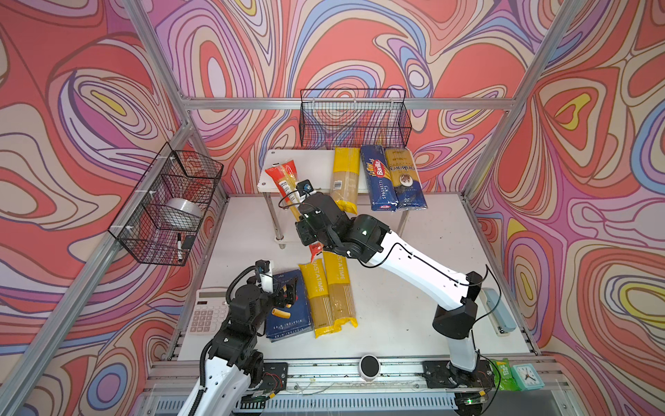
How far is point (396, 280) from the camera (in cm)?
49.5
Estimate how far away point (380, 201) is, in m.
0.684
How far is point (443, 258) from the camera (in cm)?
101.7
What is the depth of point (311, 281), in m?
0.929
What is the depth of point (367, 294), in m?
0.917
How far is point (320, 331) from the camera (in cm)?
81.6
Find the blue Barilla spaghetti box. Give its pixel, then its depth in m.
(383, 197), 0.691 m
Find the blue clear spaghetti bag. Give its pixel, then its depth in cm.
(410, 196), 70.6 cm
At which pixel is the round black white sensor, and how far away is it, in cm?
(369, 365), 72.4 cm
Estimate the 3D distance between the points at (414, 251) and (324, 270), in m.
0.534
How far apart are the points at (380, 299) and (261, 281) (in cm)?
44.7
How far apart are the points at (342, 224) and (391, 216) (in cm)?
64.5
